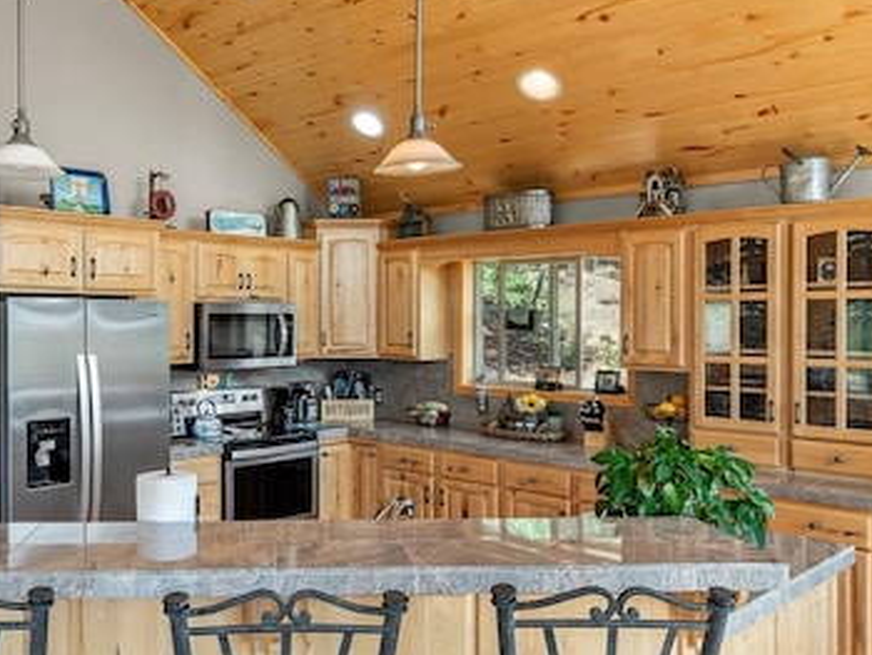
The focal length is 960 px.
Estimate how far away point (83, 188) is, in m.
5.160
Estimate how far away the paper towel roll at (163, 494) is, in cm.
249.2
